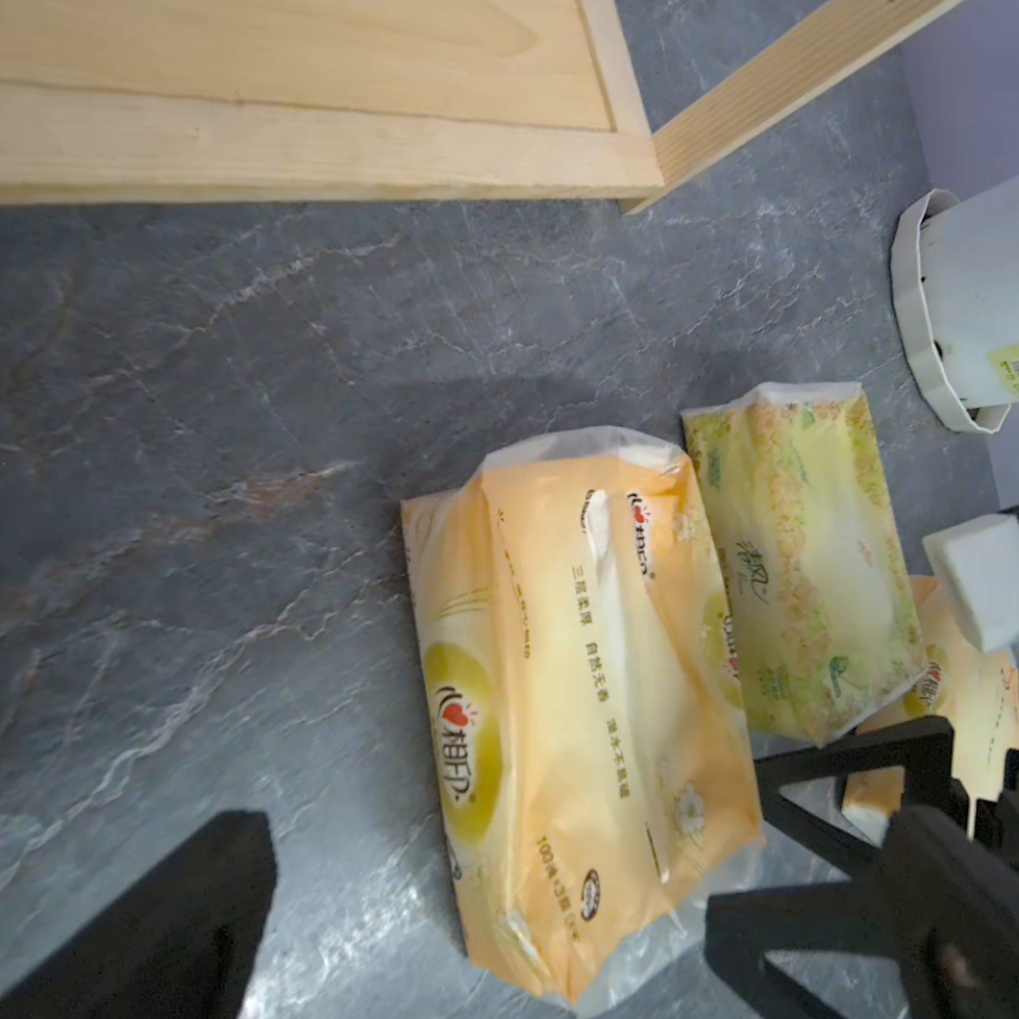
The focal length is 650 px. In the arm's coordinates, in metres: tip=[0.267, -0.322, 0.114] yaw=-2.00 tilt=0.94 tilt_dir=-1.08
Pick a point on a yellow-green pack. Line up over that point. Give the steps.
Yellow-green pack: pixel (782, 451)
Going straight down, the gripper lands at: (321, 754)
Error right in the picture ≈ 0.148 m
Error up in the picture ≈ 0.092 m
Picture right, in the arm's axes = (cos(yaw), sin(yaw)) = (cos(-2.00), sin(-2.00)) = (-0.416, -0.909)
Picture up, in the arm's axes = (-sin(yaw), cos(yaw)) = (0.909, -0.416)
Move = error right · picture right + error up · picture up = 0.148 · (-0.416, -0.909) + 0.092 · (0.909, -0.416) = (0.022, -0.173) m
Target = tip + move = (0.267, -0.322) + (0.022, -0.173) = (0.289, -0.495) m
Length of the move = √(0.022² + (-0.173)²) = 0.174 m
Lined up already (within 0.02 m)? 0.174 ≥ 0.02, so no
